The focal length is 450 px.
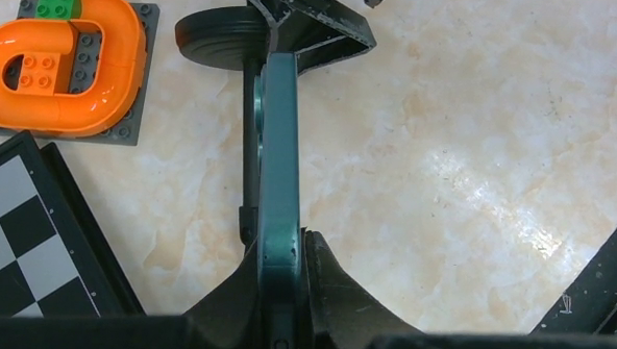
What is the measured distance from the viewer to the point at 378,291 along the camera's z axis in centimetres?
34.3

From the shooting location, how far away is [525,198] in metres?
0.354

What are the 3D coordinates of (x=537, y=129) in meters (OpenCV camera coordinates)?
(0.182, -0.036, 0.366)

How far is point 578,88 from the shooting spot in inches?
14.64

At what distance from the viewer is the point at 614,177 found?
355 mm

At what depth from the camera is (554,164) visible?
359 mm

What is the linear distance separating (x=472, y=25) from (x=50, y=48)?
0.356m

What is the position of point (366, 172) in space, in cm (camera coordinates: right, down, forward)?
(4.6, -0.1, 36.3)

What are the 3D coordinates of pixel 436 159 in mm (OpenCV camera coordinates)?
(101, -11, 363)

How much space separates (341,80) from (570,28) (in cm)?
19.5

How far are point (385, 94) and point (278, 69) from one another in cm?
27.9

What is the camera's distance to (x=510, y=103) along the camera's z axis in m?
0.371

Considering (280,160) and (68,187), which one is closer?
(280,160)

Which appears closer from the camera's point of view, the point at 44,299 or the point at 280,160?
the point at 280,160

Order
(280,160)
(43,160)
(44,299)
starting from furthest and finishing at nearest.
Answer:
1. (43,160)
2. (44,299)
3. (280,160)

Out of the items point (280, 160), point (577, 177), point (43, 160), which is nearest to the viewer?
point (280, 160)

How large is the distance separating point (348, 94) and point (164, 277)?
0.211 m

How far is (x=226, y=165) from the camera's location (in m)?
0.368

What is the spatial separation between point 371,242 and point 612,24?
0.889 ft

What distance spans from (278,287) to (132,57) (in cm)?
33.0

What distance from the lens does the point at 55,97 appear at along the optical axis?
0.356 meters

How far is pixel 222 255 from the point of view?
0.352 meters
